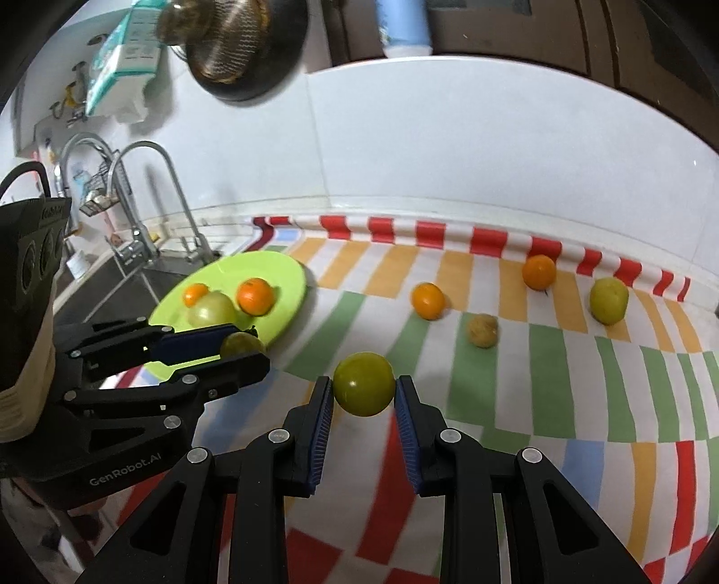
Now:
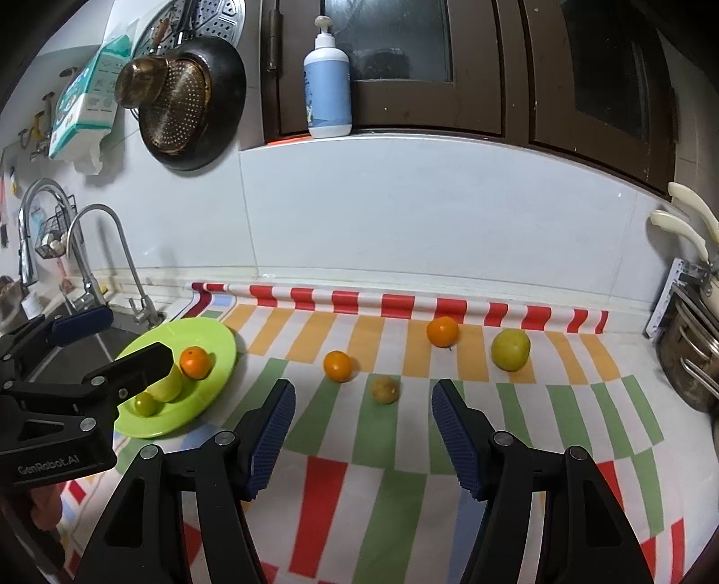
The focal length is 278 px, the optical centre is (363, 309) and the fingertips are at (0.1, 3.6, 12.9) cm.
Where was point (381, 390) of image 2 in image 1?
[481, 330]
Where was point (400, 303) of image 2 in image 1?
[492, 239]
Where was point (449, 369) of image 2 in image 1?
[548, 315]
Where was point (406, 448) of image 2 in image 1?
[507, 402]
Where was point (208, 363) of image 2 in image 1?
[271, 297]
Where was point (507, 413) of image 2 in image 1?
[606, 369]
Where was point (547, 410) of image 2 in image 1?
[641, 372]
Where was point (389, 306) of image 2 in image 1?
[479, 241]
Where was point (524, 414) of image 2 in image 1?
[622, 373]
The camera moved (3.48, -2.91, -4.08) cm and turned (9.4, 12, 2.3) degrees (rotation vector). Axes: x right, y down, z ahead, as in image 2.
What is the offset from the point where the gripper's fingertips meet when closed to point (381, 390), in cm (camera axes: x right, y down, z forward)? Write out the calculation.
Same point in image 1: (481, 330)
Lens distortion: too large to triangulate
Depth by eye ≈ 26.3 cm
Right of the camera ≈ 1.8 cm
Down from the camera ≈ 8.0 cm
Offset = (right, down, depth) - fingertips = (1.8, 8.0, 26.3) - (0.1, 3.6, 12.9) = (1.7, 4.4, 13.4) cm
Between the fingers? no
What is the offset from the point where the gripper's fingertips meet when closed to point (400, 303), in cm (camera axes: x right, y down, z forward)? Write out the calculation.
Same point in image 1: (492, 239)
Lens distortion: too large to triangulate
Depth by eye ≈ 37.8 cm
Right of the camera = (x - centre x) * depth / focal length = (400 - 363) * 37.8 / 278 = 5.0 cm
Down from the camera = (y - centre y) * depth / focal length = (303 - 309) * 37.8 / 278 = -0.8 cm
Offset = (right, down, depth) - fingertips = (5.0, -0.8, 37.8) - (0.1, 3.6, 12.9) = (4.9, -4.4, 24.9) cm
Between the fingers? no
